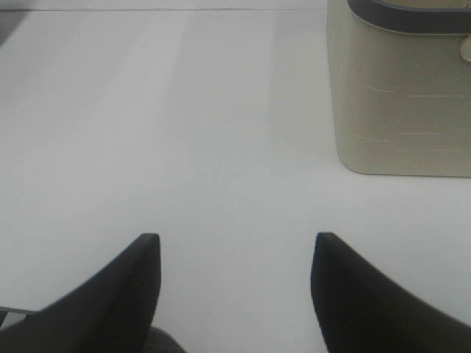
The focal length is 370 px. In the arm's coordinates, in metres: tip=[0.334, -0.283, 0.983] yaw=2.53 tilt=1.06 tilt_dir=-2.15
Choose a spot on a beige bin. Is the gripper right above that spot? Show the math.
Beige bin: at (401, 96)
Going straight down, the gripper lands: below the picture
Gap right in the picture ≈ 0.146 m
Gap up in the picture ≈ 0.200 m
Picture right, in the arm's axes = (cos(yaw), sin(yaw)) = (cos(2.53), sin(2.53)) = (-0.819, 0.574)
Picture up, in the arm's axes = (-sin(yaw), cos(yaw)) = (-0.574, -0.819)
Move = gap right × picture right + gap up × picture up = 0.146 × (-0.819, 0.574) + 0.200 × (-0.574, -0.819) = (-0.234, -0.080) m
New position = tip + move = (0.334, -0.283) + (-0.234, -0.080) = (0.100, -0.363) m
Length of the move = √((-0.234)² + (-0.080)²) = 0.247 m
Lined up (within 0.02 m)? 0.247 ≥ 0.02, so no
